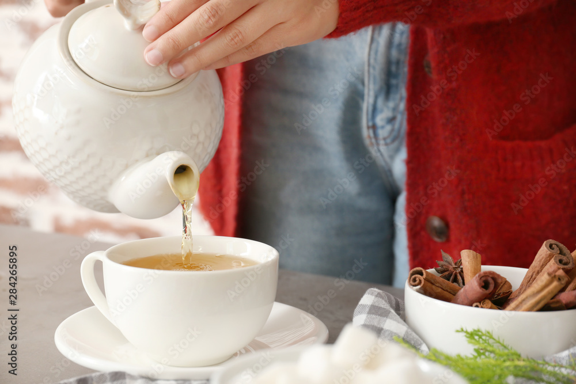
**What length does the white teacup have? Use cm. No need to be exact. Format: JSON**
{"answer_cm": 10}

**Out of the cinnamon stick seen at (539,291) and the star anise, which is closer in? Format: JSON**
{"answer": "cinnamon stick"}

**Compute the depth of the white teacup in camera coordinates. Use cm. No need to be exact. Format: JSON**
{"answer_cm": 42}

